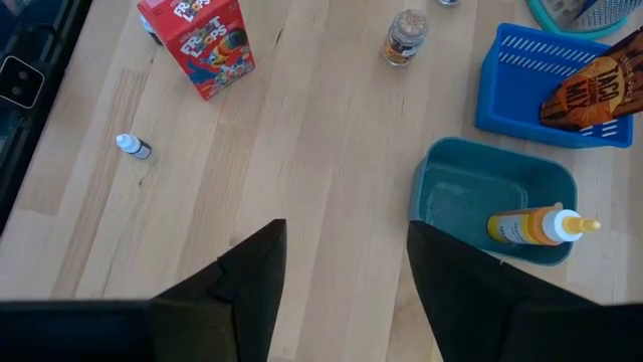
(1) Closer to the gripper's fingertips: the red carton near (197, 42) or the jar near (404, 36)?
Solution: The red carton
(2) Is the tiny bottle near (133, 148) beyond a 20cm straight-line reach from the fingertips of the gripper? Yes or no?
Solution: Yes
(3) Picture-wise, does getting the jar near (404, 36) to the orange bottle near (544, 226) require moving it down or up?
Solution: Down
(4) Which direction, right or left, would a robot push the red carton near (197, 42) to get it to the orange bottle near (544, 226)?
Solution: Right
